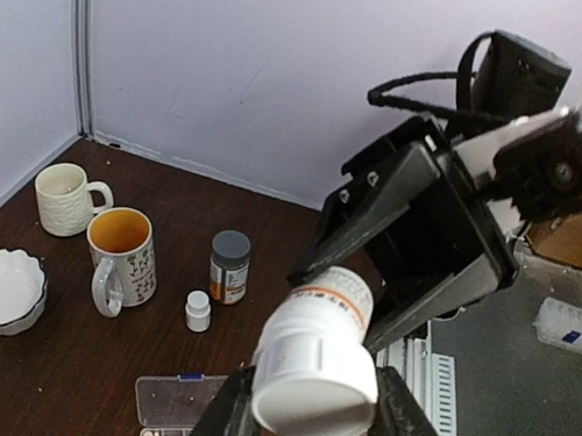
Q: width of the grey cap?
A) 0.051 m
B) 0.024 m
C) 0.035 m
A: A) 0.051 m
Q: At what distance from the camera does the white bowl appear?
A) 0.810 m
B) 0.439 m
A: B) 0.439 m
